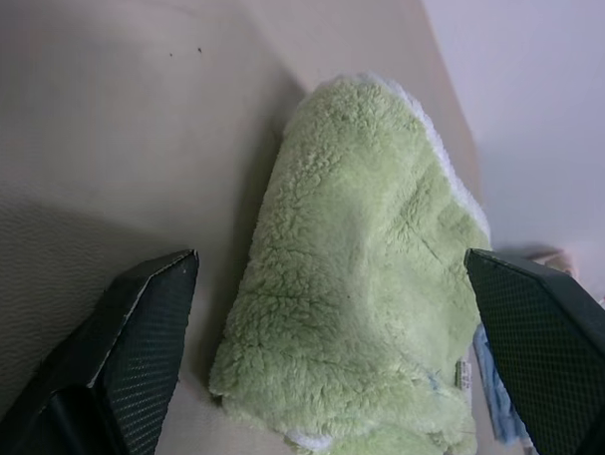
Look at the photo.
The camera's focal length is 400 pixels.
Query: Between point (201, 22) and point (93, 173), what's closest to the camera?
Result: point (93, 173)
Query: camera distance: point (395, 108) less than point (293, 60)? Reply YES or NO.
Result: YES
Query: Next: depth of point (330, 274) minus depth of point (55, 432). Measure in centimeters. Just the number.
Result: 4.7
